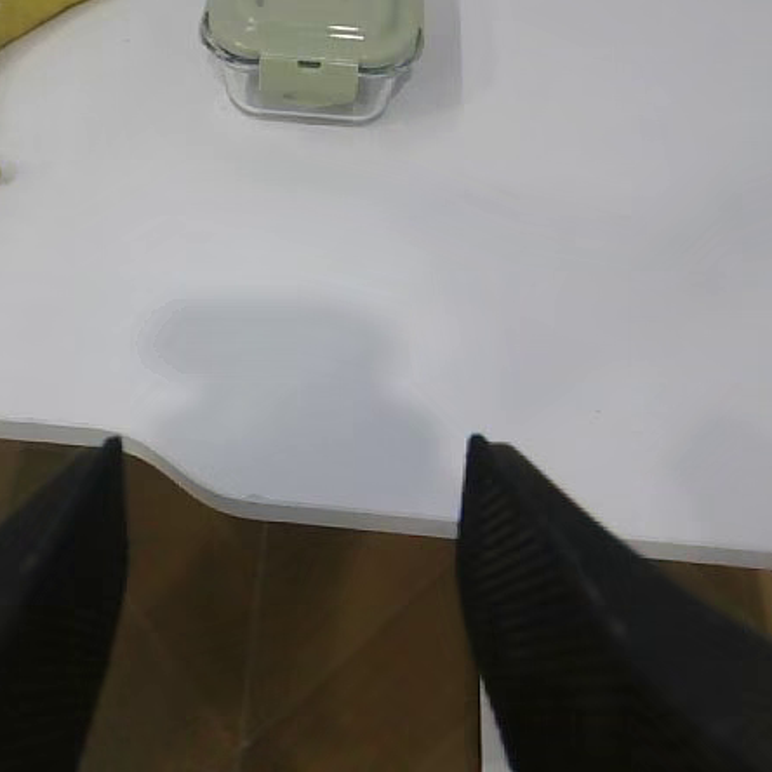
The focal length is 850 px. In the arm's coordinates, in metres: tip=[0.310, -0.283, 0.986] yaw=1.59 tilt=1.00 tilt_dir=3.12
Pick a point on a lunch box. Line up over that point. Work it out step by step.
Lunch box: pixel (315, 16)
Spot straight below the gripper: (249, 710)
Error right in the picture ≈ 0.026 m
Error up in the picture ≈ 0.291 m
Picture right, in the arm's axes = (cos(yaw), sin(yaw)) = (cos(1.59), sin(1.59)) = (-0.019, 1.000)
Picture up, in the arm's axes = (-sin(yaw), cos(yaw)) = (-1.000, -0.019)
Move = error right × picture right + error up × picture up = 0.026 × (-0.019, 1.000) + 0.291 × (-1.000, -0.019) = (-0.291, 0.020) m
Target = tip + move = (0.310, -0.283) + (-0.291, 0.020) = (0.019, -0.263) m
Distance to move = √((-0.291)² + 0.020²) = 0.292 m
Lined up already (within 0.02 m)? 0.292 ≥ 0.02, so no
